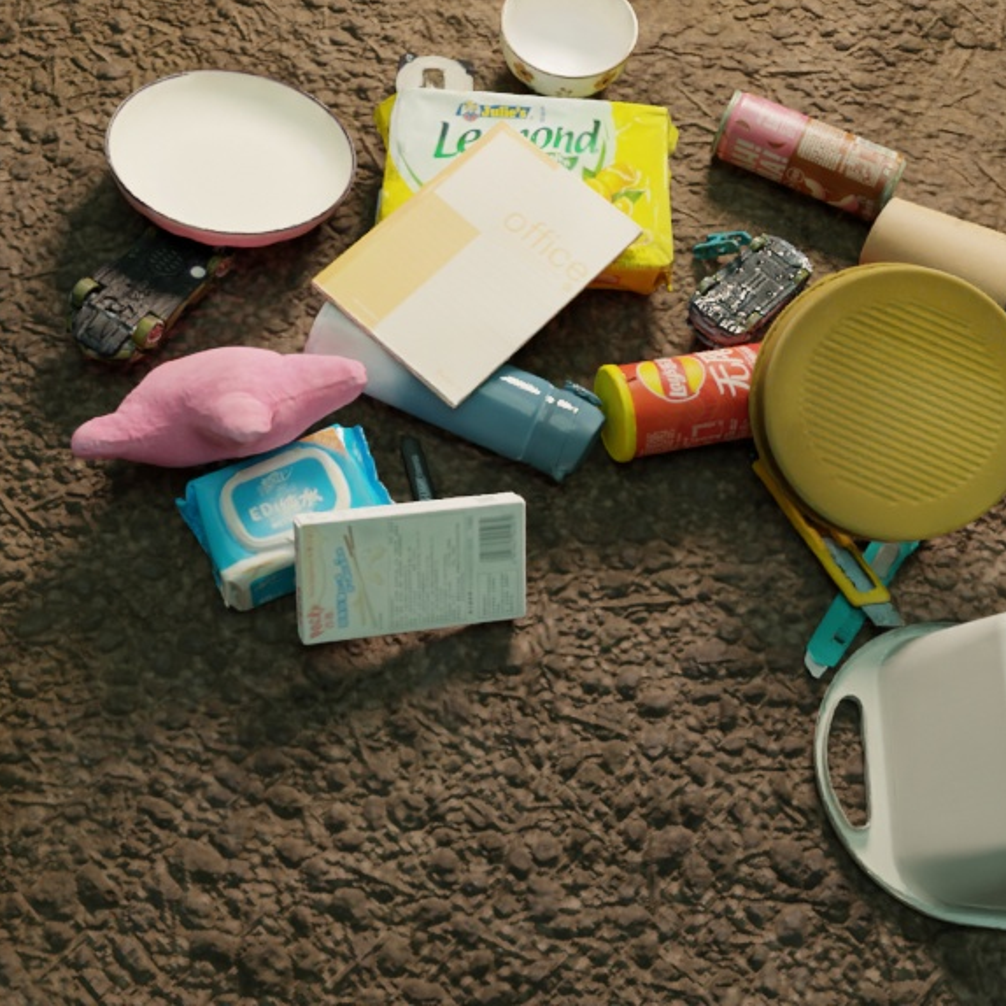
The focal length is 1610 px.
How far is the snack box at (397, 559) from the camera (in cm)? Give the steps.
Edge pixels: (295, 579), (526, 553)
True size ≈ 15.6 cm
Apparent size = √((526 − 295)² + (579 − 553)²) = 232 px
Distance = focal length × true size / apparent size = 1610 × 15.6 / 232 = 108.3 cm
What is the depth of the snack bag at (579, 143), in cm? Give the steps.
Edge pixels: (382, 180), (670, 199)
True size ≈ 22.4 cm
Apparent size = √((670 − 382)² + (199 − 180)²) = 289 px
Distance = focal length × true size / apparent size = 1610 × 22.4 / 289 = 124.8 cm
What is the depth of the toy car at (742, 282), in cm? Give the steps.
Edge pixels: (696, 287), (804, 287)
True size ≈ 8.4 cm
Apparent size = 804 − 696 = 108 px
Distance = focal length × true size / apparent size = 1610 × 8.4 / 108 = 125.2 cm
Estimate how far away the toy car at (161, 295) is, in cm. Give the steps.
Edge pixels: (90, 358), (205, 245)
True size ≈ 12.1 cm
Apparent size = √((205 − 90)² + (358 − 245)²) = 161 px
Distance = focal length × true size / apparent size = 1610 × 12.1 / 161 = 121.0 cm
